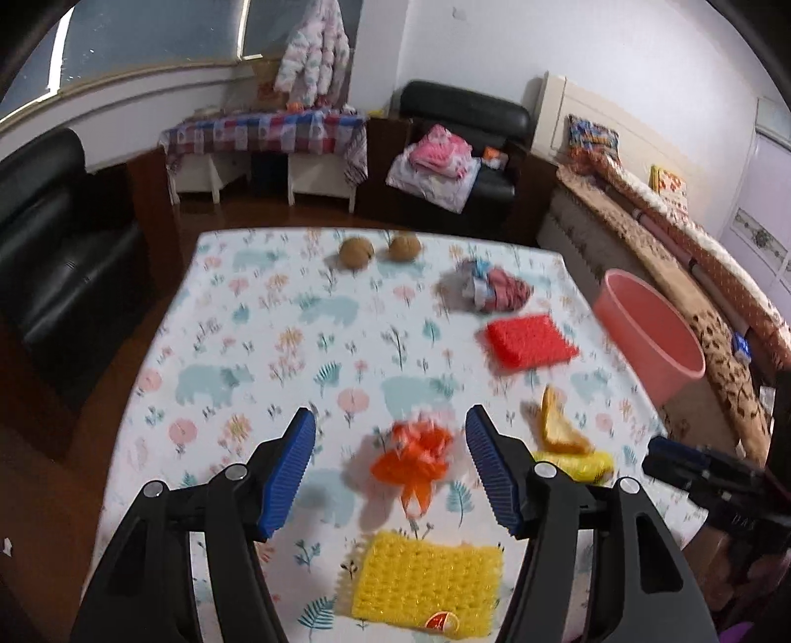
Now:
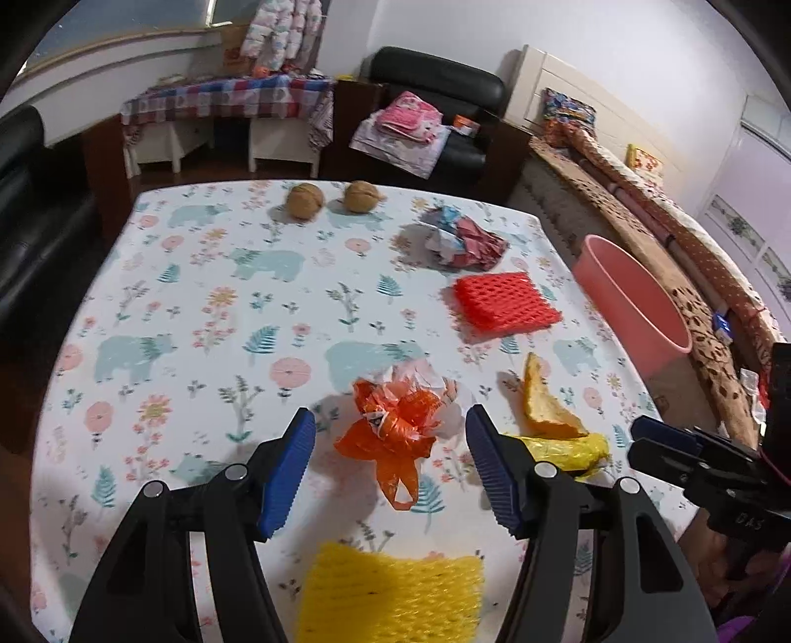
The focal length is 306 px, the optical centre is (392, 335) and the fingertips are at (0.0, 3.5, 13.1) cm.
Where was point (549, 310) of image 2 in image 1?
[568, 346]
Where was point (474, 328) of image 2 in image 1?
[502, 364]
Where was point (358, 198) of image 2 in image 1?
[402, 251]
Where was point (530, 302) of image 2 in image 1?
[551, 340]
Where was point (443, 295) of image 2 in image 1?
[476, 337]
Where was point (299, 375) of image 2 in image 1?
[360, 402]
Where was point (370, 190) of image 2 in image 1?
[412, 243]
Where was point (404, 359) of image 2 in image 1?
[445, 391]
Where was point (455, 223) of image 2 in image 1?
[487, 274]
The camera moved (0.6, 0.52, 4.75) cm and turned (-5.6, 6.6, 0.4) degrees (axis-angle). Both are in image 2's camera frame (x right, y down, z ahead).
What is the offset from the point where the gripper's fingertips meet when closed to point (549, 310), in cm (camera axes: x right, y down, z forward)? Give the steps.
Match in image 1: (568, 346)
Lens distortion: too large to triangulate
Depth by eye ≈ 25.0 cm
Right of the camera ≈ 14.2 cm
Down from the camera ≈ -2.3 cm
Offset = (right, down, depth) − fingertips = (14.2, -2.3, 25.0) − (0.0, 3.5, 13.1) = (14.2, -5.8, 11.9) cm
Between the fingers? no
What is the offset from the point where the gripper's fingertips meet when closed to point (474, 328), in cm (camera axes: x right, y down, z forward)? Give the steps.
Match in image 1: (502, 364)
Lens distortion: too large to triangulate
Depth by eye ≈ 23.1 cm
Right of the camera = (x − centre x) × depth ÷ focal length = (474 − 392) × 23.1 ÷ 306 = 6.2 cm
Down from the camera = (y − centre y) × depth ÷ focal length = (328 − 335) × 23.1 ÷ 306 = -0.5 cm
Offset = (right, down, depth) − fingertips = (6.2, -0.5, 23.1) − (0.0, 3.5, 13.1) = (6.2, -4.0, 10.0) cm
Between the fingers? no
